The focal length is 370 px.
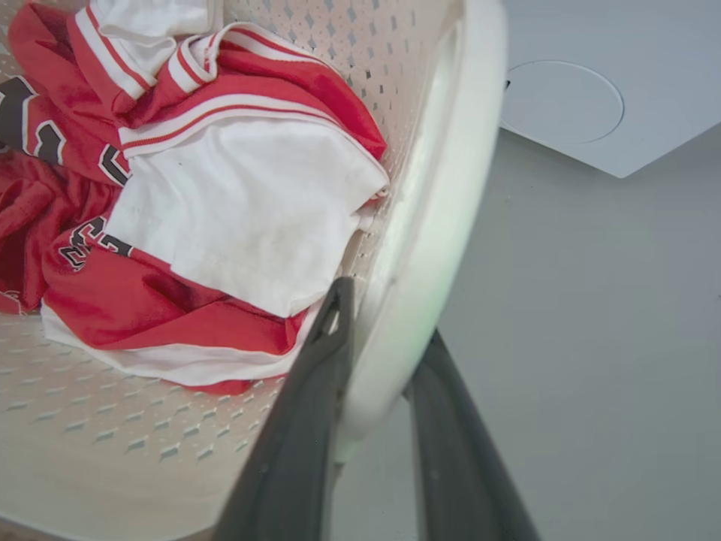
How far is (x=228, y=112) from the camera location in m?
0.22

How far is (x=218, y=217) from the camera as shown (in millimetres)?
218

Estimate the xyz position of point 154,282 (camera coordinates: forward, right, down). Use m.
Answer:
(0.222, -0.122, 0.007)

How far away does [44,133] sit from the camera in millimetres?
239

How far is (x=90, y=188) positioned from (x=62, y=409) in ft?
0.49

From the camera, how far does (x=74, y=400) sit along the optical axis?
17.5cm

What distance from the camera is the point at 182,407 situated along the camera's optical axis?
191mm

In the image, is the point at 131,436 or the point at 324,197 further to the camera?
the point at 324,197

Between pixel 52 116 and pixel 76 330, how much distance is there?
0.471 ft

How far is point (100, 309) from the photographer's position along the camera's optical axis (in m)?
0.22

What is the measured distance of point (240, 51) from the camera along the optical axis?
236mm

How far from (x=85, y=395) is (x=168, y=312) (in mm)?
57

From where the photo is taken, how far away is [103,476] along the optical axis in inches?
5.34

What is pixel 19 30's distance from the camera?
243mm

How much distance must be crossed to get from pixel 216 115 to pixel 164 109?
4.1 cm

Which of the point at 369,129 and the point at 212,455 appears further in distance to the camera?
the point at 369,129

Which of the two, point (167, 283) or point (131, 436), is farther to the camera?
point (167, 283)

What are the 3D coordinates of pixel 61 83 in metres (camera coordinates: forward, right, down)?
(0.236, -0.193, -0.122)

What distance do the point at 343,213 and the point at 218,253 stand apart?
7.7 cm

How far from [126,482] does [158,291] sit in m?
0.11

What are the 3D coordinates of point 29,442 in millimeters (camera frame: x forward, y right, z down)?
(141, -127, 66)
